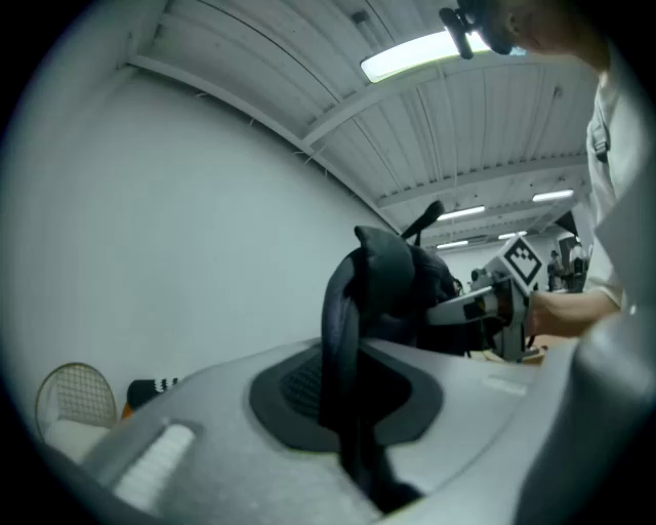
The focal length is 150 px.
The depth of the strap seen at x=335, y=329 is 0.1 metres.
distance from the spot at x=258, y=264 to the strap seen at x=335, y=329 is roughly 1.4 metres
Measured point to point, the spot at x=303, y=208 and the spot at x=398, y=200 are 2.3 metres apart.
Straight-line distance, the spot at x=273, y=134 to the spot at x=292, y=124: 0.3 metres.
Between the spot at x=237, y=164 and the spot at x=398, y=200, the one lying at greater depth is the spot at x=398, y=200.
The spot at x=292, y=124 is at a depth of 1.6 metres.
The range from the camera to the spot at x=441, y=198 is 2.9 metres.
